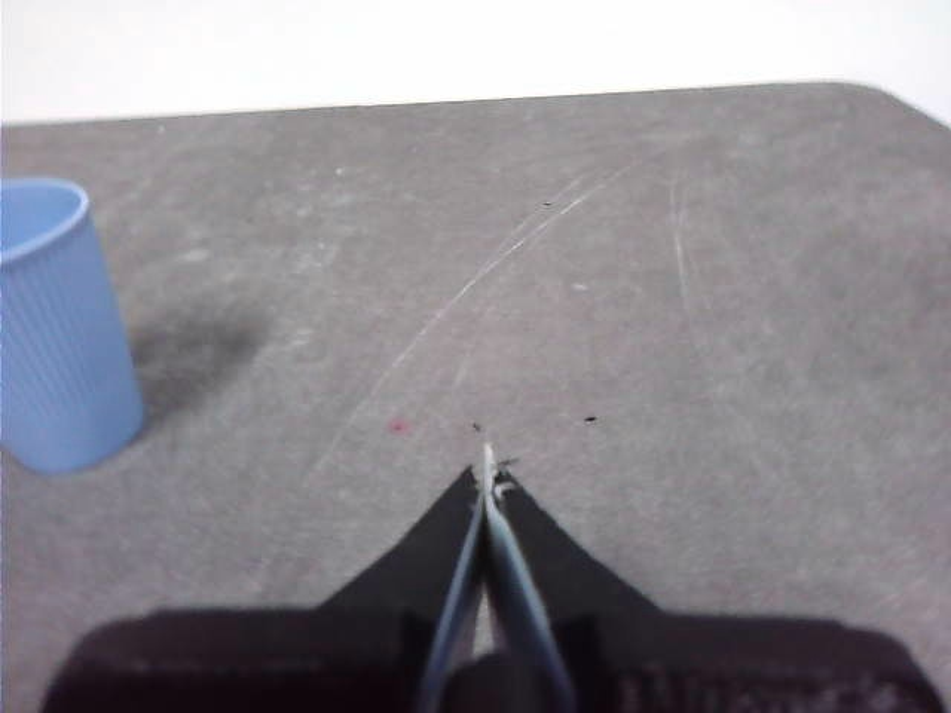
[request] What's the along-axis gap between the gripper tips and the cup located at x=57, y=327?
[reply] approximately 12.9 cm
[request] Looking at the image, is the cup located at x=57, y=327 situated on the gripper's left or right?
[reply] left
